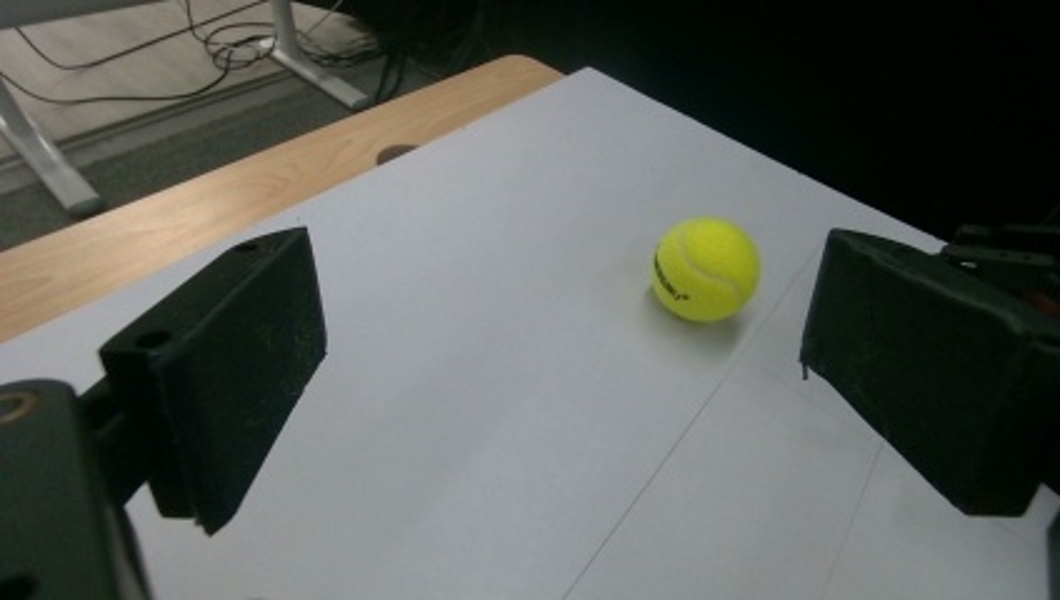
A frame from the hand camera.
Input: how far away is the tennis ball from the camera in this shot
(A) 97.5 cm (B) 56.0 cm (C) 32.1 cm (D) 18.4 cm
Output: C
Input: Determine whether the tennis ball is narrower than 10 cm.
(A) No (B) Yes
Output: B
